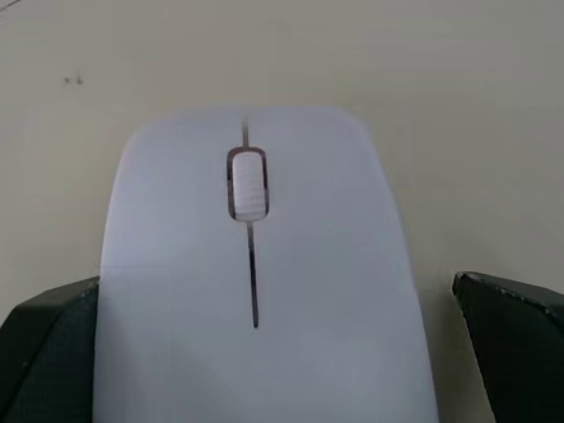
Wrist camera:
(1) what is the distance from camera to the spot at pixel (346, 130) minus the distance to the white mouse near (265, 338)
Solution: About 26 millimetres.
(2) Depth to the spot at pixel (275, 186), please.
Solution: About 95 millimetres from the camera.
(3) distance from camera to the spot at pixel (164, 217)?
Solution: Maybe 92 millimetres.
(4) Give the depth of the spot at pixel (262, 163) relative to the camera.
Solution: Looks like 97 millimetres.
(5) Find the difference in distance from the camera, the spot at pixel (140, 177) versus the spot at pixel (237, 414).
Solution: By about 25 millimetres.
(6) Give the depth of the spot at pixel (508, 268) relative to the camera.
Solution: Roughly 103 millimetres.
